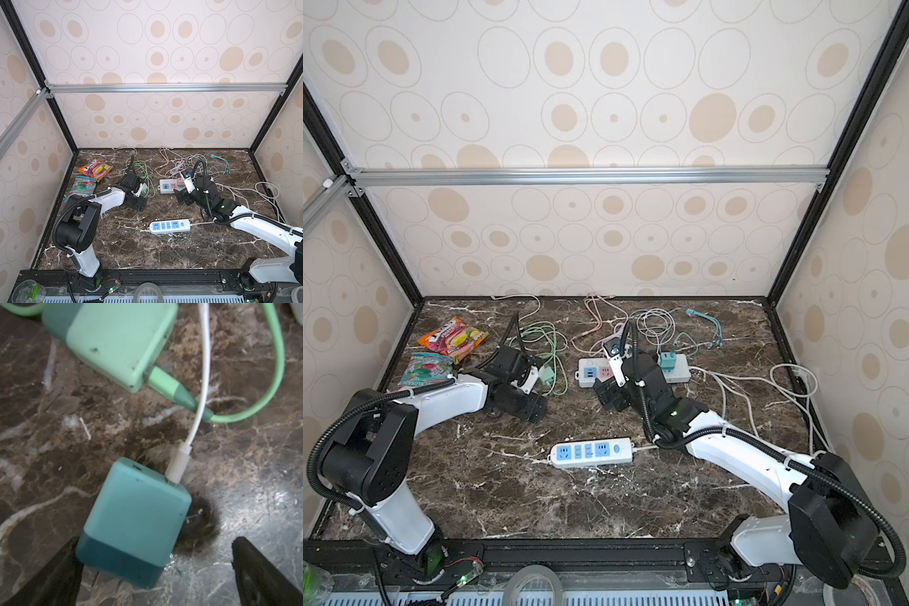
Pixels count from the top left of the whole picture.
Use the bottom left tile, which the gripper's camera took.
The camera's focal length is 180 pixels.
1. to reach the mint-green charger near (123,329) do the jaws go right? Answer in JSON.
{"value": false}
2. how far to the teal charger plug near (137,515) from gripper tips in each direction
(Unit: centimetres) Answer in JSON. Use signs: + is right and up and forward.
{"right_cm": -0.8, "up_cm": 2.7, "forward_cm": -0.4}
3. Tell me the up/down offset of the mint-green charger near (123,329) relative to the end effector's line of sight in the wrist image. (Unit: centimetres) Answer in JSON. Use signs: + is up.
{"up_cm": 9.3}
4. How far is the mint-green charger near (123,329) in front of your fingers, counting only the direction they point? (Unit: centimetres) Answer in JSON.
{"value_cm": 2.6}
